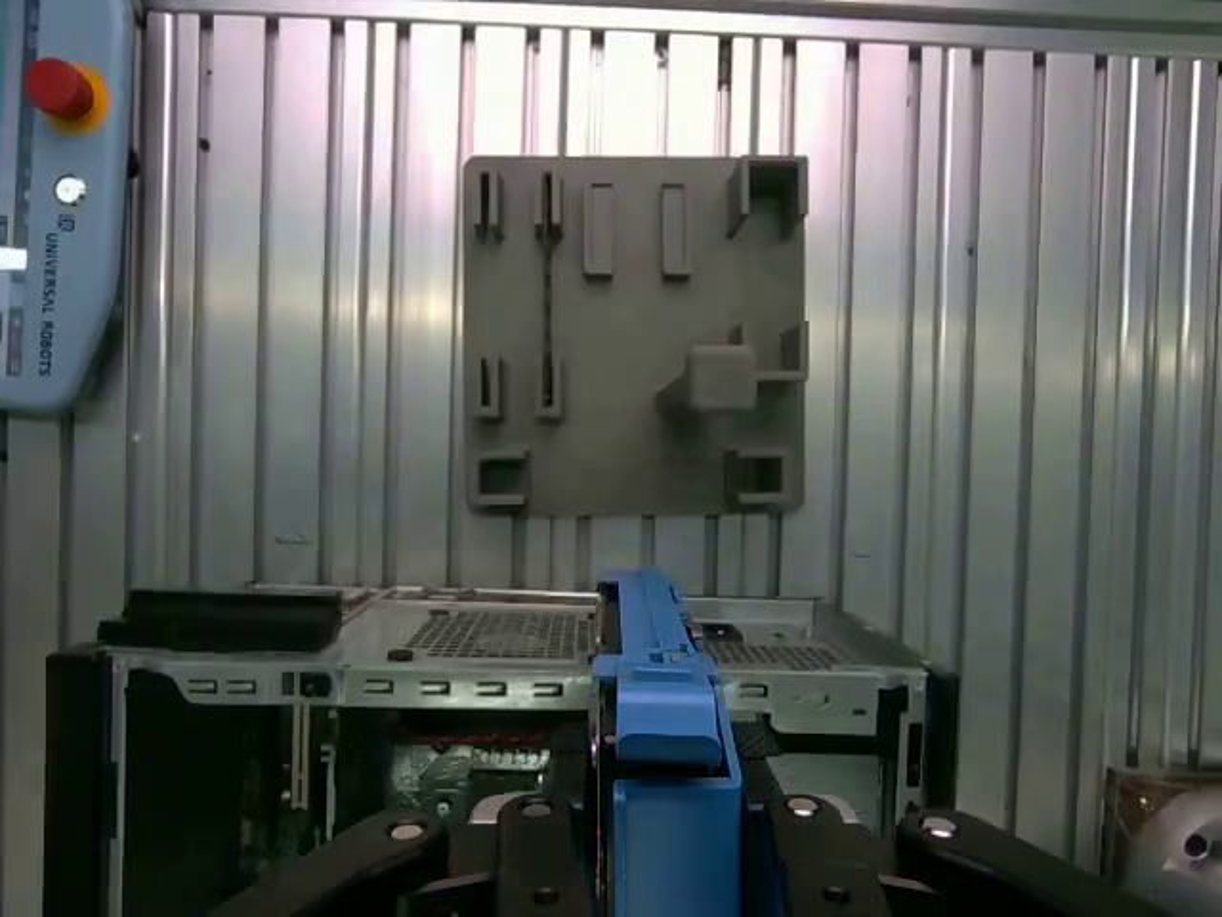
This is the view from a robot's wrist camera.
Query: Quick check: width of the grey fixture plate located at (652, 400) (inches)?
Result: 8.0 inches.
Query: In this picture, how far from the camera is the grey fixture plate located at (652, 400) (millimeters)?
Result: 464 millimeters.
